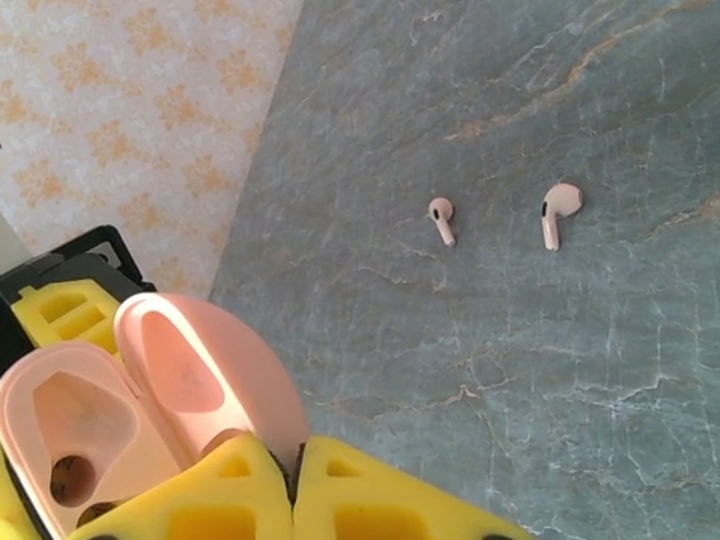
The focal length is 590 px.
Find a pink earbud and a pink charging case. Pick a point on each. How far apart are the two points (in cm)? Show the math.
Pink earbud: at (564, 200), depth ≈ 28.4 cm
Pink charging case: at (96, 429), depth ≈ 10.4 cm
Difference in the image plane ≈ 17.4 cm
Depth difference = 28.4 - 10.4 = 18.0 cm
Distance = √(difference in the image plane² + depth difference²) = √(17.4² + 18.0²) = 25.0 cm
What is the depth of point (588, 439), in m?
0.250
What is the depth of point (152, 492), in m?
0.072
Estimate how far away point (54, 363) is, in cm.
10.6
